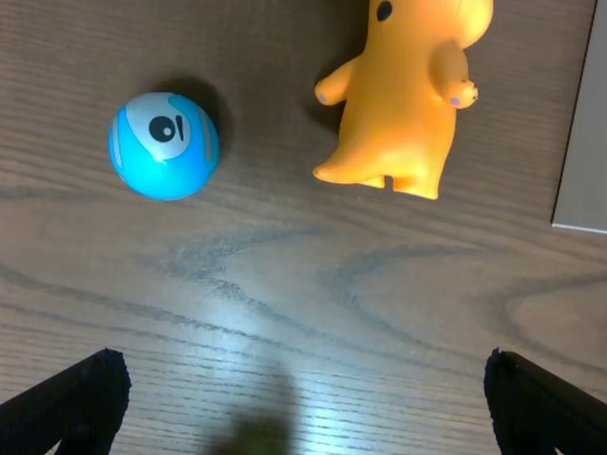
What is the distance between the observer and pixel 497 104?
0.27 m

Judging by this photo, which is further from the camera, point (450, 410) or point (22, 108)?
point (450, 410)

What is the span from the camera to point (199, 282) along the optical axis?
0.888 ft

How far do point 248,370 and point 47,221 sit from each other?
163 millimetres

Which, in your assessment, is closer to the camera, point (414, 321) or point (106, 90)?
point (106, 90)

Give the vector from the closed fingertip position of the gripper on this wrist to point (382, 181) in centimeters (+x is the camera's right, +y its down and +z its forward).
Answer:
(4.9, -6.2, 15.7)

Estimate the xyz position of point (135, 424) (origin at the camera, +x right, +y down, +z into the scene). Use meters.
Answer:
(-0.114, 0.134, 0.278)

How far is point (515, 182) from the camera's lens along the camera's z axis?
10.82 inches

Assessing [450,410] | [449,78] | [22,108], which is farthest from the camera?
[450,410]

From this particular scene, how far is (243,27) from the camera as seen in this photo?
0.841 feet

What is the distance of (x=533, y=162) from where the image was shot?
10.79 inches

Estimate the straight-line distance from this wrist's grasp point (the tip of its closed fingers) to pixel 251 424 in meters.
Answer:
0.22

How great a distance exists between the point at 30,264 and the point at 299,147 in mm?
190

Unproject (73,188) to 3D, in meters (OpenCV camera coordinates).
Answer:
(-0.146, -0.025, 0.260)

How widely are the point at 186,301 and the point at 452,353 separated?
0.18 m

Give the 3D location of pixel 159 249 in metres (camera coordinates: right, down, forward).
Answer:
(-0.093, 0.014, 0.267)

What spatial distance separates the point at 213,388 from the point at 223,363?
19mm

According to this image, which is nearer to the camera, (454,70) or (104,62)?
(454,70)

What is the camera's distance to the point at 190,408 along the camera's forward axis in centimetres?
27.9

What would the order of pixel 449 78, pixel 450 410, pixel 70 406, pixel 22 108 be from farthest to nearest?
pixel 450 410 > pixel 22 108 > pixel 449 78 > pixel 70 406

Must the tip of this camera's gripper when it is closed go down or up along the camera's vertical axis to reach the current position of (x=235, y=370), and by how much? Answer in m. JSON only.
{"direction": "down", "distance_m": 0.063}

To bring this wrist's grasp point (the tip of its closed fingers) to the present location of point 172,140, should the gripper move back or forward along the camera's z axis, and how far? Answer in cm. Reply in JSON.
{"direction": "forward", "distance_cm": 11.0}

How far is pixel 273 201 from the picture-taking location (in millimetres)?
268

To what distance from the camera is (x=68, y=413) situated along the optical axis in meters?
0.07

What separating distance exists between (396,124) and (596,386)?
0.25 metres

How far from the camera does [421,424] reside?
289 mm

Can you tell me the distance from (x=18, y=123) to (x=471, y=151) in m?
0.29
